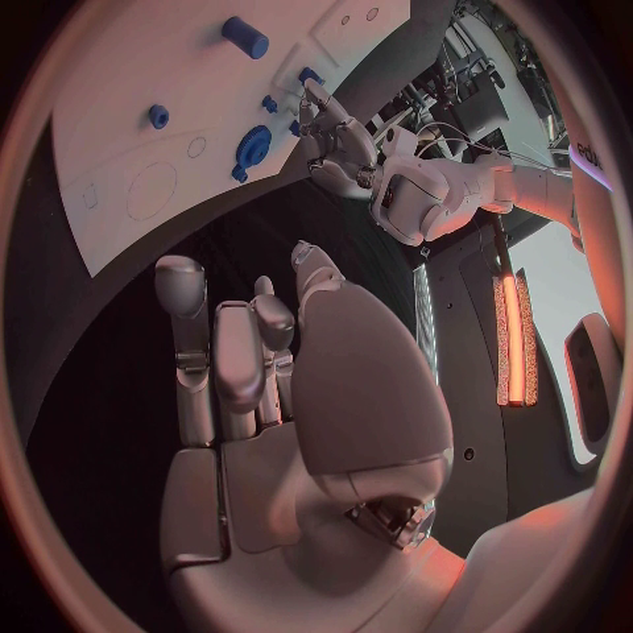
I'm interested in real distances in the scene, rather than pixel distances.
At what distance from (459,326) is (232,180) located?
1.963m

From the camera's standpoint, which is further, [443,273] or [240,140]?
[443,273]

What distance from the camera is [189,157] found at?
0.453ft

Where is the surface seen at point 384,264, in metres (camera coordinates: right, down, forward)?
(0.814, -0.470, 1.867)

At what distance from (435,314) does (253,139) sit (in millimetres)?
2126

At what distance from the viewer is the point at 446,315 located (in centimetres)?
158.5

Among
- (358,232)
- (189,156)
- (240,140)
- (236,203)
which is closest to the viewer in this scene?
(189,156)

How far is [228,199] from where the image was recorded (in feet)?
0.980

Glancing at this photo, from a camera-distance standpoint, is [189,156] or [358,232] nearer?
[189,156]

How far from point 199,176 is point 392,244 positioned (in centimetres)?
246.7

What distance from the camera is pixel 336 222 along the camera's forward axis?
140.5 cm

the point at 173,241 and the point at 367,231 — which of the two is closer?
the point at 173,241

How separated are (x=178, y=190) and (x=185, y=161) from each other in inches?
1.41

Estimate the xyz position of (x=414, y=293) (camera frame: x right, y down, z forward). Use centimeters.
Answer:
(145.9, -26.3, 226.8)

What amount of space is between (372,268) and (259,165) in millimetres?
1550

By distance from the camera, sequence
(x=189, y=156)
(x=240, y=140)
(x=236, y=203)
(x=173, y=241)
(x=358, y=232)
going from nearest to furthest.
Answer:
(x=189, y=156) → (x=240, y=140) → (x=173, y=241) → (x=236, y=203) → (x=358, y=232)

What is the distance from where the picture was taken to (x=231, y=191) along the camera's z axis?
0.939 ft

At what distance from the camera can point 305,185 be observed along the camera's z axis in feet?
3.967

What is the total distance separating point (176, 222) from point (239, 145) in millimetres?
131

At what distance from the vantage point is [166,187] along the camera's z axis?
0.140m

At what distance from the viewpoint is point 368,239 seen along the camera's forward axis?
1.768 m

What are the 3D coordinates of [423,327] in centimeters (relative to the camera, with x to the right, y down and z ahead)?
(125.4, 10.1, 175.7)

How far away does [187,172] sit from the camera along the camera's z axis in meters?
0.153
